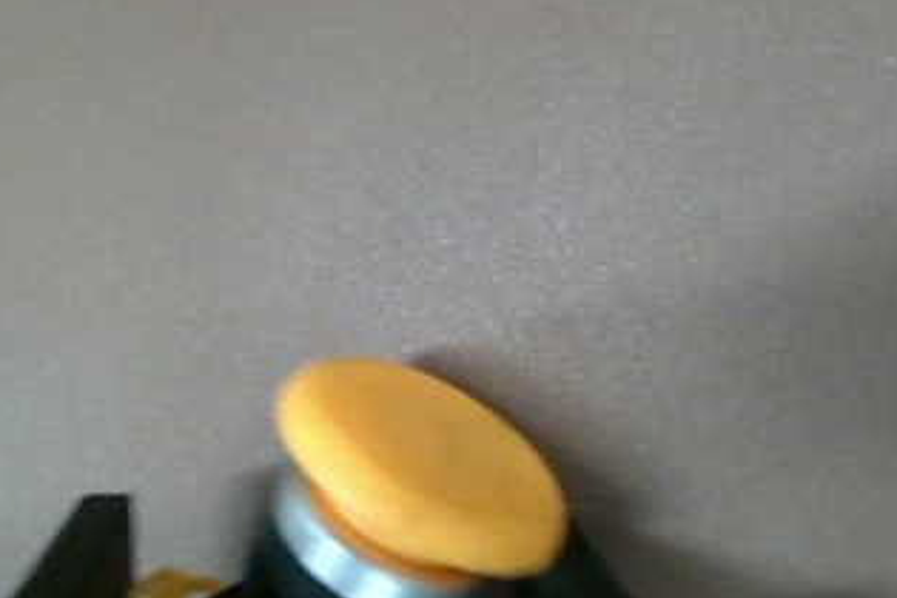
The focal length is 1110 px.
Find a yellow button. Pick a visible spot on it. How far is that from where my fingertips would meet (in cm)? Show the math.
Where the fingertips would meet: pixel (336, 553), depth ≈ 16.4 cm
Yellow button: pixel (397, 448), depth ≈ 13.1 cm
Forward = object depth - fingertip depth = 13.1 - 16.4 = -3.3 cm
Right of the fingertips ≈ 0.9 cm
Down from the fingertips ≈ -2.4 cm
Straight-line distance = sqrt(forward^2 + right^2 + down^2) = sqrt((-3.3)^2 + 0.9^2 + (-2.4)^2) = 4.2 cm
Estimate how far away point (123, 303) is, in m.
0.18
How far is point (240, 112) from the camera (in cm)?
17.9
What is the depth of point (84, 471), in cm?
18.6
